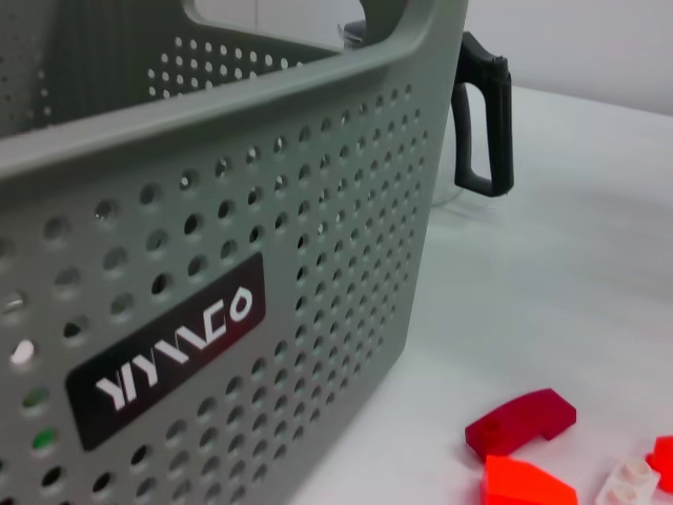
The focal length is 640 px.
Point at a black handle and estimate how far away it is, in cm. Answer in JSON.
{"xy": [482, 68], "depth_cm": 41.1}
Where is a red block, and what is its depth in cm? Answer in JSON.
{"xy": [541, 412], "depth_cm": 27.1}
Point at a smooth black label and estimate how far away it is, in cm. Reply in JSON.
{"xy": [120, 383], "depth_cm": 13.5}
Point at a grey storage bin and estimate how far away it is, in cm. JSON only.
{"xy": [211, 247], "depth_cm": 14.6}
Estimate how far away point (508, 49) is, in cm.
79.7
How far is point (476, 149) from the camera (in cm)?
58.3
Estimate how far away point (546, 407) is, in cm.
27.4
